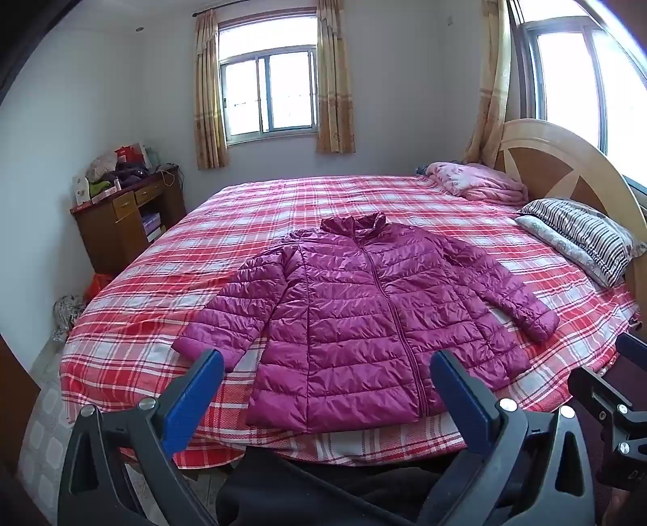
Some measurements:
**Question:** Tell me how far into the scene the pink folded blanket seen at (473, 182) sits, measured from the camera.
**Answer:** 1.09 m.

**Question:** Tell me how far into the scene the wooden desk seen at (125, 219) sits, measured from the camera.
**Answer:** 1.46 m.

**Question:** Tell me how far into the scene the spot at pixel (291, 187) sits, measured from the camera.
**Answer:** 1.37 m.

**Question:** Tell me how far into the scene the magenta puffer jacket seen at (364, 308) sits, measured from the camera.
**Answer:** 0.41 m.

**Question:** Tell me how far into the scene the spot at pixel (250, 150) sits, measured from the camera.
**Answer:** 2.19 m.

**Question:** Tell me how far into the scene the bed seen at (142, 324) sits, measured from the camera.
**Answer:** 0.41 m.

